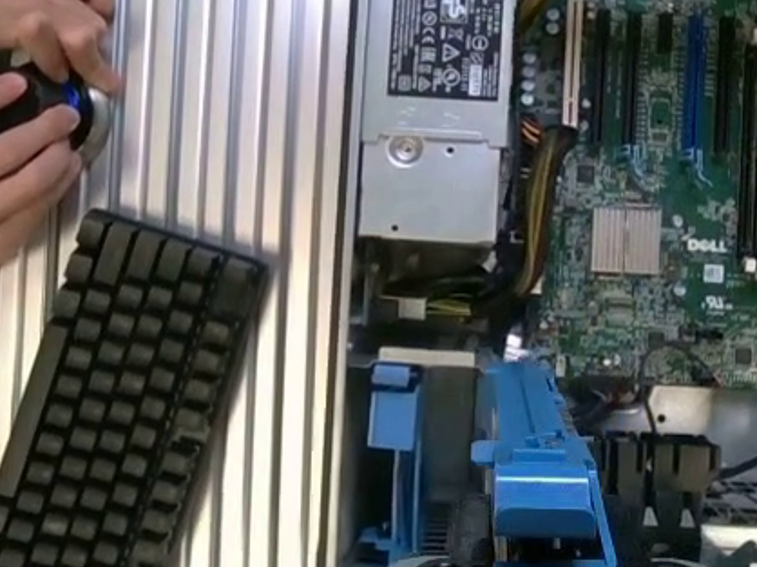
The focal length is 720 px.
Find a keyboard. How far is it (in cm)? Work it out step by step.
Pixel: (98, 451)
Opposite edges: (14, 433), (188, 494)
Span in the image = √((188 - 14)² + (494 - 433)²) = 184 px
Physical span ≈ 12.2 cm
Distance = focal length × physical span / span in the image = 720 × 12.2 / 184 = 47.7 cm
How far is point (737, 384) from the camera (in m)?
0.472
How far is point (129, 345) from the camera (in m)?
0.461
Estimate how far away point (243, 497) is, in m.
0.492
